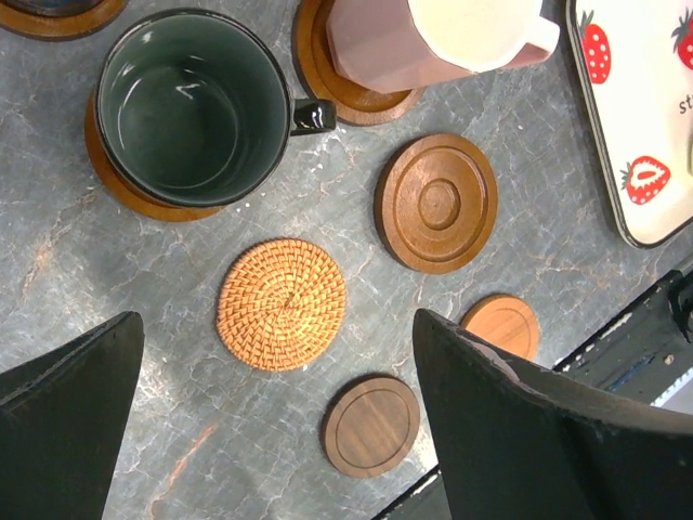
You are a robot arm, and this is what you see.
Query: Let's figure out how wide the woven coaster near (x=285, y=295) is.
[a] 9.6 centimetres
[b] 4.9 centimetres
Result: a
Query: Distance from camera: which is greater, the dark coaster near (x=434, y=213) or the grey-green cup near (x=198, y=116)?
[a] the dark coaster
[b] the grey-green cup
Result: a
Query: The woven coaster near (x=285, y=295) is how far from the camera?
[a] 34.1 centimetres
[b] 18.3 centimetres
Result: a
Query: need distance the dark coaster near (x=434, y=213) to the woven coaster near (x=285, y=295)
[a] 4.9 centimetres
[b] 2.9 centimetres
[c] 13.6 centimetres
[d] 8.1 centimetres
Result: c
